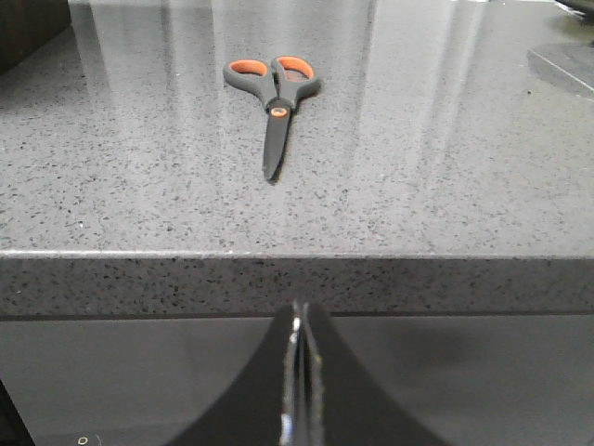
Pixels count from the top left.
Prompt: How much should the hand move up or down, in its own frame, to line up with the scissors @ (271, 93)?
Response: 1.4 in up

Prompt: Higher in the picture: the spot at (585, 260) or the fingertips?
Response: the spot at (585, 260)

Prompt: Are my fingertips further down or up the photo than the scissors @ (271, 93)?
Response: down

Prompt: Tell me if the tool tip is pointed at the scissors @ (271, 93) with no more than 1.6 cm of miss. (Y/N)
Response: N

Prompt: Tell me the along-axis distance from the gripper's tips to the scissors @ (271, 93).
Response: approx. 10.1 in

